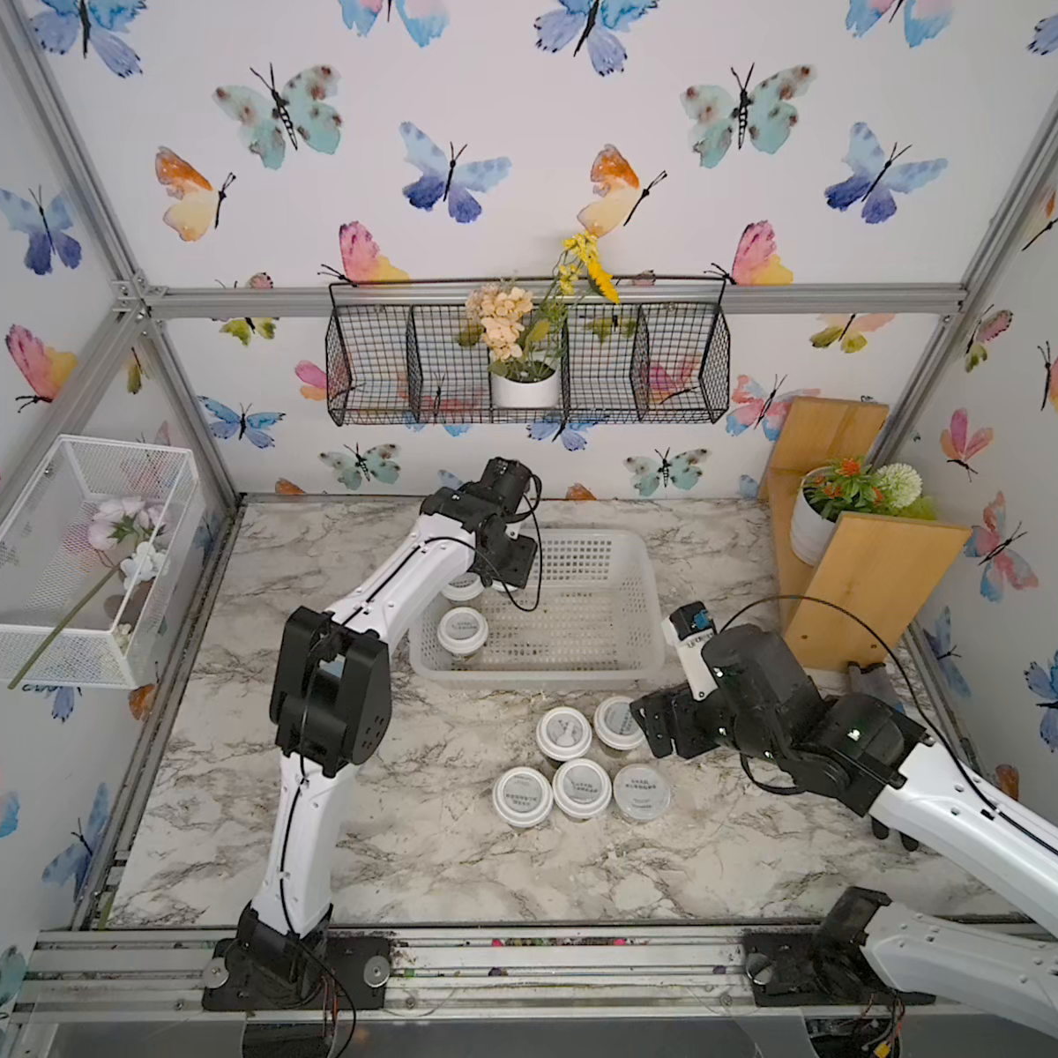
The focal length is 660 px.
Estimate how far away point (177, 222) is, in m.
0.89
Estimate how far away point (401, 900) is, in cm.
80.8
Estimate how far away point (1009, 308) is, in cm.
91.2
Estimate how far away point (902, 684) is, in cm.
99.3
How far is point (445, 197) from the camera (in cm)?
87.4
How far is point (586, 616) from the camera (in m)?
1.07
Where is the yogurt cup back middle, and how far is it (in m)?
(562, 733), 0.871 m
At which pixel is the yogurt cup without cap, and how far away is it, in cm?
(641, 792), 83.8 cm
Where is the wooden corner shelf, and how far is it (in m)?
(872, 582), 0.858 m
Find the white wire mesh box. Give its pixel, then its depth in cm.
(94, 562), 75.0 cm
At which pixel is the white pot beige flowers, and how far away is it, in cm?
(522, 331), 84.1 cm
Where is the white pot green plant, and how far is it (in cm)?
(824, 492), 94.3 cm
